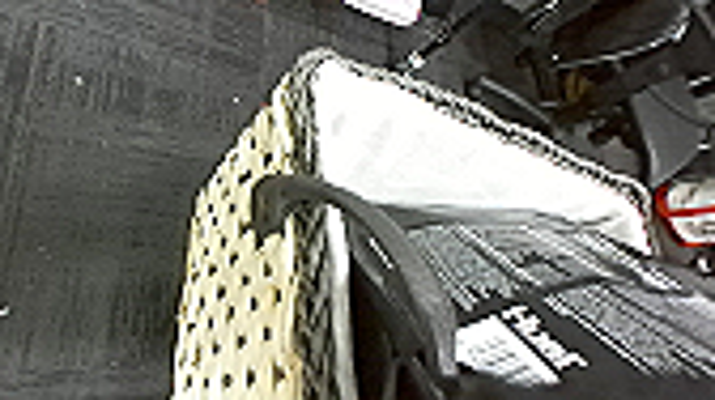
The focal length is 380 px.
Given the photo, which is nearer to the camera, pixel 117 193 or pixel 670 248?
pixel 117 193

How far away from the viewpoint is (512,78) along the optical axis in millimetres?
1534

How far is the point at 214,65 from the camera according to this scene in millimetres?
879

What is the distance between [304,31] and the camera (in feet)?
3.40

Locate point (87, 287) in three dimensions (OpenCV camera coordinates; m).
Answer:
(-0.469, 0.136, 0.671)

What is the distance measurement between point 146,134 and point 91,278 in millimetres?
298

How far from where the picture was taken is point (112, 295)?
687 millimetres

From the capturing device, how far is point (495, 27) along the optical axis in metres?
1.54

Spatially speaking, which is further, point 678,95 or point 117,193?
point 678,95

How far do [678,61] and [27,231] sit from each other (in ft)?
4.42

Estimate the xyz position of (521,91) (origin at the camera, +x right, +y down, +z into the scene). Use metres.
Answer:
(0.688, -0.486, 1.550)

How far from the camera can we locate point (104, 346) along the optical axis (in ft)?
2.19

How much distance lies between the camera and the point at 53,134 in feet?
2.26

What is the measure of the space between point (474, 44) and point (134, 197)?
127.8 cm

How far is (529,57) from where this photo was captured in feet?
4.86

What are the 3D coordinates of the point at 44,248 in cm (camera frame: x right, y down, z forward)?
(-52.7, 6.6, 64.8)

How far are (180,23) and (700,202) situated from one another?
2.30m

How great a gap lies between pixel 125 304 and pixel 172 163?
0.943ft

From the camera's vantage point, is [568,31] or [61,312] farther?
[568,31]

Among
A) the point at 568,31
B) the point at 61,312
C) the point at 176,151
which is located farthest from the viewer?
the point at 568,31

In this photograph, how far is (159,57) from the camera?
0.82 meters

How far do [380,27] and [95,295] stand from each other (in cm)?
104.8

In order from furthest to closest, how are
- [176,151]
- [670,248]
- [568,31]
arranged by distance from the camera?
1. [670,248]
2. [568,31]
3. [176,151]
